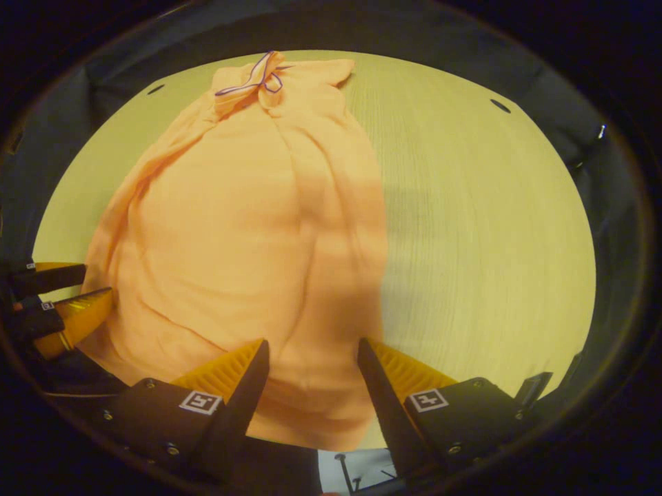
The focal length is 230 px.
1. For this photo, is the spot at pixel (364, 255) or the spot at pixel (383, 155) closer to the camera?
the spot at pixel (364, 255)
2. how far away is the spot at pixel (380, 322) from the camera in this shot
around 5.6 inches
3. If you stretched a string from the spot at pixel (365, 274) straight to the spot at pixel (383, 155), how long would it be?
around 5.1 inches
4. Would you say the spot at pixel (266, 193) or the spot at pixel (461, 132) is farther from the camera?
the spot at pixel (461, 132)
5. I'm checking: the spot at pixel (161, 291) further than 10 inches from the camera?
no
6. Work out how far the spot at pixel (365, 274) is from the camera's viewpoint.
around 5.9 inches
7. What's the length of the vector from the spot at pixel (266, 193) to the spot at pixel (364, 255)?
around 3.7 inches
